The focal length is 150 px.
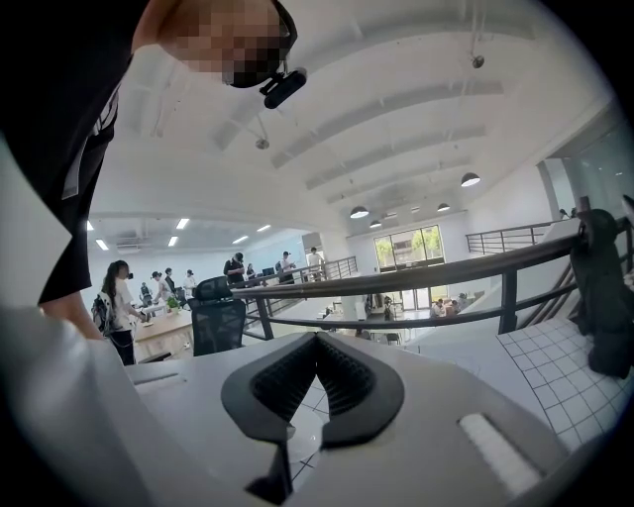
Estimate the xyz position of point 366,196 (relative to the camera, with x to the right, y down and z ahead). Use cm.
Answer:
(194.2, -233.6, 554.5)

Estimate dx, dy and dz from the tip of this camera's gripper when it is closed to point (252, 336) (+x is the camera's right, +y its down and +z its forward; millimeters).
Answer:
(-573, 670, 1072)

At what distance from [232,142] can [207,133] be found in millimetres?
470

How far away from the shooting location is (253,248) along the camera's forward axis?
6.382 m

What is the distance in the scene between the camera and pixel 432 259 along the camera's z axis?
5.606 meters

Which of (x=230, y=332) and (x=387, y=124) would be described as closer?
(x=230, y=332)

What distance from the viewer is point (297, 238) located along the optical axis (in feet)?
19.040

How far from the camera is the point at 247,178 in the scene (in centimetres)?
279.1

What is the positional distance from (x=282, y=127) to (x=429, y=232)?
255.97 inches

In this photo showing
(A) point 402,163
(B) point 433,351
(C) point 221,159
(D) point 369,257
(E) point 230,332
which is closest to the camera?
(B) point 433,351

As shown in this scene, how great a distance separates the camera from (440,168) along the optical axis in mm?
3547

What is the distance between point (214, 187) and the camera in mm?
2166

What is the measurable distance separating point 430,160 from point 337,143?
10.057 ft

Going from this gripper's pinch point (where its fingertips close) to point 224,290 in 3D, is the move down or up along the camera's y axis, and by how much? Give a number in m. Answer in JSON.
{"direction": "down", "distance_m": 0.212}

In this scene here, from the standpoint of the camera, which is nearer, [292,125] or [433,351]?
[433,351]

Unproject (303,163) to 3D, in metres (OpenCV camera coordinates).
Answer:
(-0.356, -2.415, 3.570)

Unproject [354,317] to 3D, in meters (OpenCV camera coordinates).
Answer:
(1.883, 3.162, 7.158)

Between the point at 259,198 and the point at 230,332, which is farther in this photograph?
the point at 259,198

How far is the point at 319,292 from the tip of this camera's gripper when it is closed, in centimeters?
66.3

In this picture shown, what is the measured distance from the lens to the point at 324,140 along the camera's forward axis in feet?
8.668

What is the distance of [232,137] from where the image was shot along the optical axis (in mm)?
1964

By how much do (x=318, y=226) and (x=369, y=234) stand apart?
2.703 meters

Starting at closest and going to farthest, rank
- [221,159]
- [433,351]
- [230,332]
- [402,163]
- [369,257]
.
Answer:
[433,351], [230,332], [221,159], [402,163], [369,257]

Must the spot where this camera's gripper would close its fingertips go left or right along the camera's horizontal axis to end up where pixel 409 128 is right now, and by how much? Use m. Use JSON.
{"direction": "right", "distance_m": 2.150}

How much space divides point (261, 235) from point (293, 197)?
100.02 inches

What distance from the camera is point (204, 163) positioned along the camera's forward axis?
6.583 ft

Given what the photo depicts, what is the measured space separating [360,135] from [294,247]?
4296 mm
